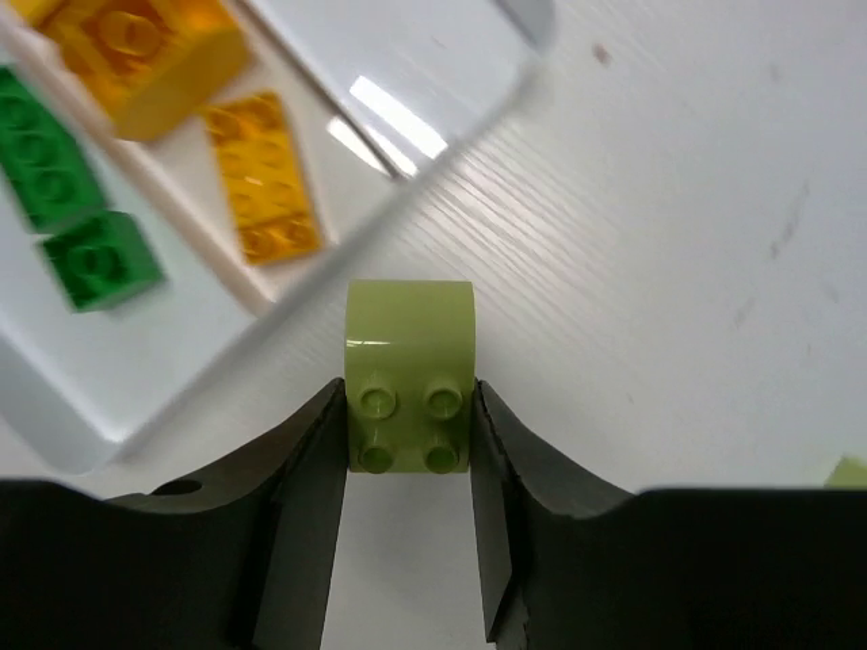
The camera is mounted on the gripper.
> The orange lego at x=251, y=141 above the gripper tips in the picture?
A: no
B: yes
B
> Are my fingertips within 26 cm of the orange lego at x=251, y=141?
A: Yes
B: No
A
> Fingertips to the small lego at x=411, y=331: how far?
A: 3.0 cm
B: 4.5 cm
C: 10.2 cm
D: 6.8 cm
A
